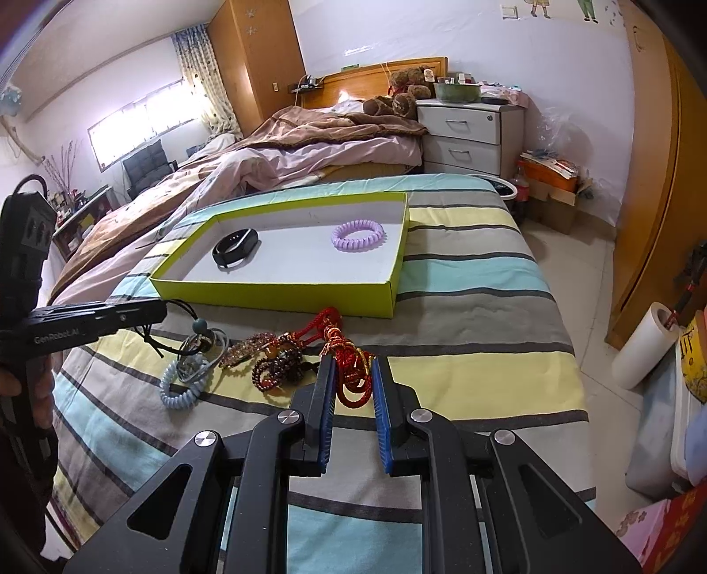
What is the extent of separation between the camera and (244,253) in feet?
0.975

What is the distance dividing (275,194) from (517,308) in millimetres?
404

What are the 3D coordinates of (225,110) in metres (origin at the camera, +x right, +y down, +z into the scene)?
(-1.313, -1.941, 2.121)

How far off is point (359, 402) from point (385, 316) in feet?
0.274

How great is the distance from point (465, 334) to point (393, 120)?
4.110 ft

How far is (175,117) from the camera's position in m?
1.961

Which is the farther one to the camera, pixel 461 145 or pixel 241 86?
pixel 241 86

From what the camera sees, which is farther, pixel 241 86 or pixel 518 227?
pixel 241 86

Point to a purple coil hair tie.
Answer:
(358, 230)

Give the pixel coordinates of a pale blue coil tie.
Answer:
[183,386]

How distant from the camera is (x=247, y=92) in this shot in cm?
179.4

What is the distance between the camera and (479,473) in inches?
2.41

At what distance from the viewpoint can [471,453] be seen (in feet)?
0.213

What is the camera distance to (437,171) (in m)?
1.159

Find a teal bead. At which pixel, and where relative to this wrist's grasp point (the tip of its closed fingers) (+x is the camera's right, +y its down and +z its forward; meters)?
[199, 326], offset (-0.127, -0.012, 0.071)

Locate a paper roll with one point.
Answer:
(645,344)

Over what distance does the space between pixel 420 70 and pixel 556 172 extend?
0.885 meters

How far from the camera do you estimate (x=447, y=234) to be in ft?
0.860

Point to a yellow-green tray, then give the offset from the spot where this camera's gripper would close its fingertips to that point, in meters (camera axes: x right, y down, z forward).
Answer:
(282, 293), offset (-0.054, -0.038, 0.075)

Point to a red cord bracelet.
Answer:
(348, 362)

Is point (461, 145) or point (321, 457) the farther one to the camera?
point (461, 145)

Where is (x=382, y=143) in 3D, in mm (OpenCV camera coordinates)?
(127, -619, 970)

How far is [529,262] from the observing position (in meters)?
0.209
